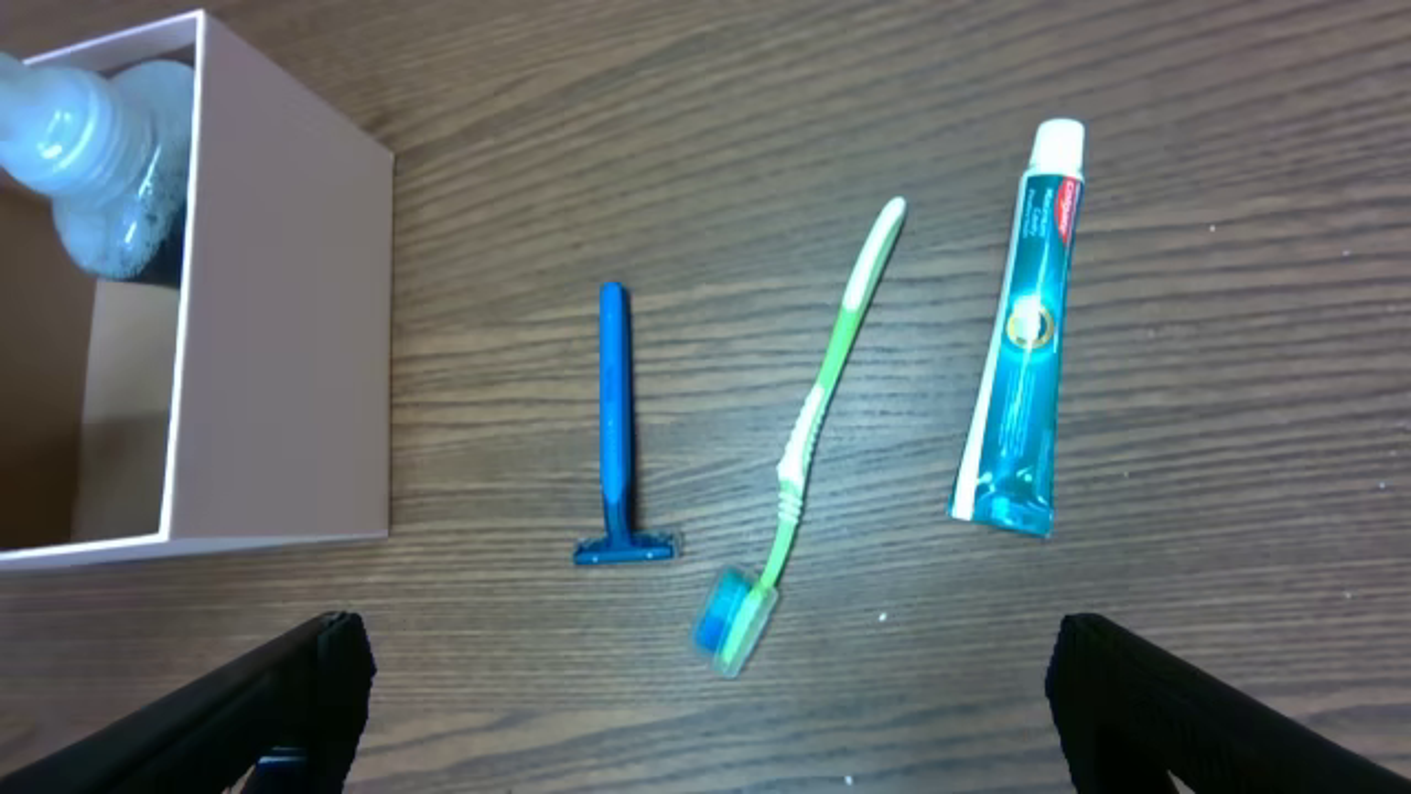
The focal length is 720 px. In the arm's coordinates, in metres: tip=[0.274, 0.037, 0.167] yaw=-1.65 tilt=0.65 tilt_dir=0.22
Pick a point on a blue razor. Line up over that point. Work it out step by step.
Blue razor: pixel (625, 548)
Going straight down, the gripper lands at: (806, 574)
Error right in the picture ≈ -0.067 m
Error up in the picture ≈ 0.010 m
Picture right, in the arm's axes = (cos(yaw), sin(yaw)) = (cos(-1.65), sin(-1.65)) = (-0.079, -0.997)
Picture up, in the arm's axes = (-sin(yaw), cos(yaw)) = (0.997, -0.079)
Move = error right · picture right + error up · picture up = -0.067 · (-0.079, -0.997) + 0.010 · (0.997, -0.079) = (0.015, 0.066) m
Target = tip + move = (0.274, 0.037) + (0.015, 0.066) = (0.289, 0.103) m
Length of the move = √(0.015² + 0.066²) = 0.068 m
Lined up before the move (within 0.02 m)? 0.068 ≥ 0.02, so no
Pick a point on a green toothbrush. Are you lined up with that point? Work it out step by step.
Green toothbrush: pixel (741, 603)
Going straight down, the gripper lands at: (806, 574)
Error right in the picture ≈ -0.022 m
Error up in the picture ≈ -0.010 m
Picture right, in the arm's axes = (cos(yaw), sin(yaw)) = (cos(-1.65), sin(-1.65)) = (-0.079, -0.997)
Picture up, in the arm's axes = (-sin(yaw), cos(yaw)) = (0.997, -0.079)
Move = error right · picture right + error up · picture up = -0.022 · (-0.079, -0.997) + (-0.010) · (0.997, -0.079) = (-0.008, 0.023) m
Target = tip + move = (0.274, 0.037) + (-0.008, 0.023) = (0.266, 0.060) m
Length of the move = √((-0.008)² + 0.023²) = 0.024 m
Lined up (within 0.02 m)? 0.024 ≥ 0.02, so no
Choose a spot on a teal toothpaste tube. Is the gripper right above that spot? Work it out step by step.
Teal toothpaste tube: pixel (1002, 497)
Going straight down, the gripper lands at: (806, 574)
Error right in the picture ≈ 0.068 m
Error up in the picture ≈ 0.027 m
Picture right, in the arm's axes = (cos(yaw), sin(yaw)) = (cos(-1.65), sin(-1.65)) = (-0.079, -0.997)
Picture up, in the arm's axes = (-sin(yaw), cos(yaw)) = (0.997, -0.079)
Move = error right · picture right + error up · picture up = 0.068 · (-0.079, -0.997) + 0.027 · (0.997, -0.079) = (0.022, -0.070) m
Target = tip + move = (0.274, 0.037) + (0.022, -0.070) = (0.296, -0.033) m
Length of the move = √(0.022² + (-0.070)²) = 0.073 m
Lined up (within 0.02 m)? 0.073 ≥ 0.02, so no
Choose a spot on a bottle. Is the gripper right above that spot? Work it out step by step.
Bottle: pixel (95, 131)
Going straight down, the gripper lands at: (806, 574)
Error right in the picture ≈ -0.210 m
Error up in the picture ≈ 0.139 m
Picture right, in the arm's axes = (cos(yaw), sin(yaw)) = (cos(-1.65), sin(-1.65)) = (-0.079, -0.997)
Picture up, in the arm's axes = (-sin(yaw), cos(yaw)) = (0.997, -0.079)
Move = error right · picture right + error up · picture up = -0.210 · (-0.079, -0.997) + 0.139 · (0.997, -0.079) = (0.155, 0.198) m
Target = tip + move = (0.274, 0.037) + (0.155, 0.198) = (0.429, 0.235) m
Length of the move = √(0.155² + 0.198²) = 0.251 m
Lined up (within 0.02 m)? 0.251 ≥ 0.02, so no
